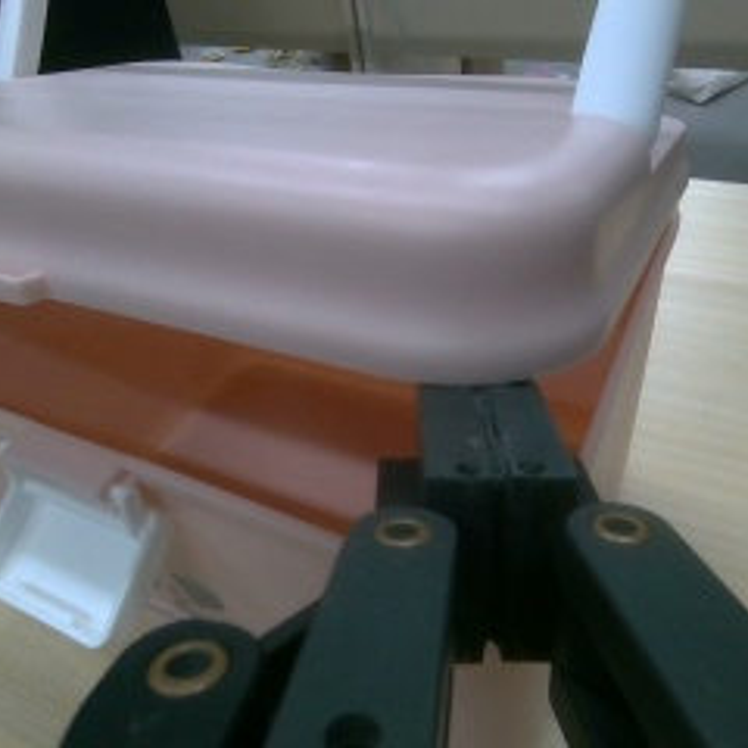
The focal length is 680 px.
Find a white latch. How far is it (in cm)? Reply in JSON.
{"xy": [70, 556], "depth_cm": 15.7}
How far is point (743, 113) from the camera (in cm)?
195.4
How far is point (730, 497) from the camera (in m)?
0.273
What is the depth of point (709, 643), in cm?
5.4
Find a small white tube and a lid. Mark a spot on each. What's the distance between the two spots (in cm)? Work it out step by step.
Small white tube: pixel (634, 76), depth ≈ 11.6 cm
Lid: pixel (394, 225), depth ≈ 8.7 cm
Gap in the image plane ≈ 5.2 cm
Depth gap = 11.6 − 8.7 = 2.9 cm
Total distance = √(gap in the image plane² + depth gap²) = √(5.2² + 2.9²) = 6.0 cm
